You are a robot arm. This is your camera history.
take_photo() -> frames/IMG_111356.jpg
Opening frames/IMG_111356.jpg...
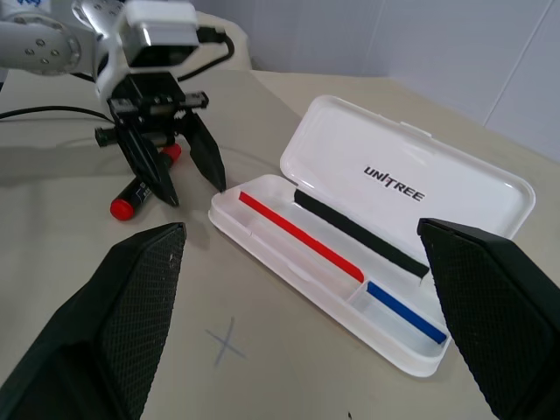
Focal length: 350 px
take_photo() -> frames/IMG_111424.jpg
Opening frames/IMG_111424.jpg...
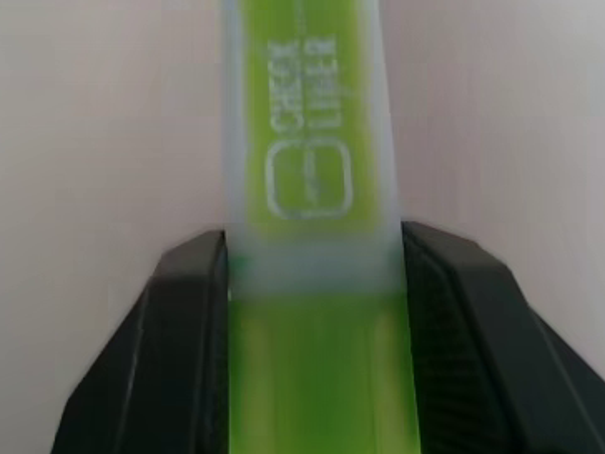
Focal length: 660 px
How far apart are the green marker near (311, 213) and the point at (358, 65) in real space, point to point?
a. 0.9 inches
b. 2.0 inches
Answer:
a
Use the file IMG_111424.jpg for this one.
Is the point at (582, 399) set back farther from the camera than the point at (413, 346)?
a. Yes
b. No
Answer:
b
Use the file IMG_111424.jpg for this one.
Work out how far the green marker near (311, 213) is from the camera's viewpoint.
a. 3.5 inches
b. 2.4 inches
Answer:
a
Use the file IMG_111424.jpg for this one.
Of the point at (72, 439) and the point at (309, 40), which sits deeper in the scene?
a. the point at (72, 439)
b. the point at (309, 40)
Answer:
b
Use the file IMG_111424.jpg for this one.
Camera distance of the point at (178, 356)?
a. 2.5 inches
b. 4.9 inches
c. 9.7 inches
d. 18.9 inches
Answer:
a
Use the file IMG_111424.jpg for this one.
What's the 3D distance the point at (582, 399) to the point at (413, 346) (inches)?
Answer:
1.0 inches
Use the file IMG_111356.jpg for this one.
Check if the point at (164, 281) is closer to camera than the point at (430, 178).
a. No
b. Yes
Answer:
b
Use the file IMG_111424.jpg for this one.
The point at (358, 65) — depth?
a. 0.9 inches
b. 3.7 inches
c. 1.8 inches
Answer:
b
